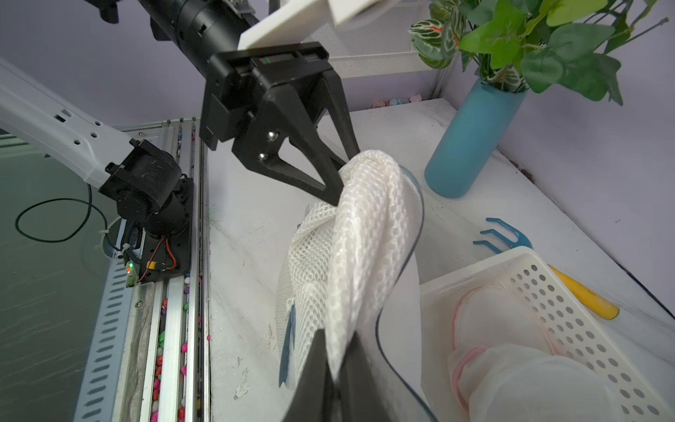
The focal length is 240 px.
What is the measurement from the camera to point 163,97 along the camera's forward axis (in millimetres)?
567

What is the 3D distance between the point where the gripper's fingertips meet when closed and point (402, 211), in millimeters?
57

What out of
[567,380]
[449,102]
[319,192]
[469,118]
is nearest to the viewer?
[319,192]

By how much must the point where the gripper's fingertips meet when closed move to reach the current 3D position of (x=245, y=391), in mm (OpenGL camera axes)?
(-114, -172, -209)

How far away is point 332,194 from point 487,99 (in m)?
0.341

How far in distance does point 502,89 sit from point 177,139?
0.668 meters

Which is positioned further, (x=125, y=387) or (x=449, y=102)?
(x=449, y=102)

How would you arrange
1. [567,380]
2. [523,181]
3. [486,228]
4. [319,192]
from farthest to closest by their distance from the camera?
[523,181], [486,228], [567,380], [319,192]

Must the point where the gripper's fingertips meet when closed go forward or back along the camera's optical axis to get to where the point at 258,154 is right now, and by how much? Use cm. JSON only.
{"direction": "forward", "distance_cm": 7.3}

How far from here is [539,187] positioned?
21.53 inches

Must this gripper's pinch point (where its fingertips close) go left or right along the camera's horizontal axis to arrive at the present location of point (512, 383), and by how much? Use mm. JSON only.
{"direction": "right", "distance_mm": 194}

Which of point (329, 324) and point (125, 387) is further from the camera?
point (125, 387)

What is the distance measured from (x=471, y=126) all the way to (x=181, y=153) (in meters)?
0.600

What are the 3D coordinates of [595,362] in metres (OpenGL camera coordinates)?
(0.335, -0.186, -0.302)

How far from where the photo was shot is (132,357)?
1.042 ft

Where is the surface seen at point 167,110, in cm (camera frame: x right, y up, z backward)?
(-41.7, 22.3, -59.1)

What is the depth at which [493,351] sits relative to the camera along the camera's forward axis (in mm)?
282

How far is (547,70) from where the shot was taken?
23.6 cm

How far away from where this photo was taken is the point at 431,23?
1.166ft

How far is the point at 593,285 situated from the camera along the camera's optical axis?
41.2 centimetres

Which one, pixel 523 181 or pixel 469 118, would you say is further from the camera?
pixel 523 181

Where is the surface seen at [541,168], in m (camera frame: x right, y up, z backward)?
(0.471, 0.078, -0.535)

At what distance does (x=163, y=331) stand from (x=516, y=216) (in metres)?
0.662

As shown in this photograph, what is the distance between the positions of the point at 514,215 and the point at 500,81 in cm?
27.8

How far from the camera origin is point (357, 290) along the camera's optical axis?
0.264 ft

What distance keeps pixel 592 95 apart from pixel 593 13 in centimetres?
8.0

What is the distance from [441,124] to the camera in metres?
0.671
